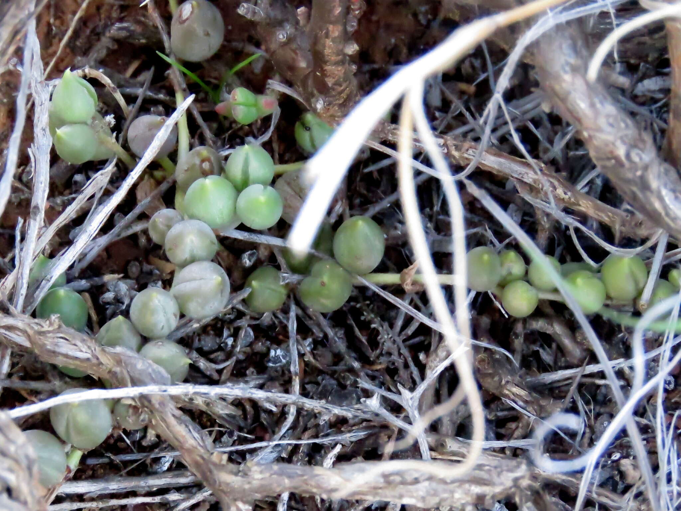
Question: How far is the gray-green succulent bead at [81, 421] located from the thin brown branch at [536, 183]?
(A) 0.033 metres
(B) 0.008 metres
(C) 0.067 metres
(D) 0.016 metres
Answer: C

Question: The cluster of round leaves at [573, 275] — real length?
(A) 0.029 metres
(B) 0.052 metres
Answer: A

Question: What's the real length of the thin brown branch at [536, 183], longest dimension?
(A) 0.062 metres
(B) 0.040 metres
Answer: B

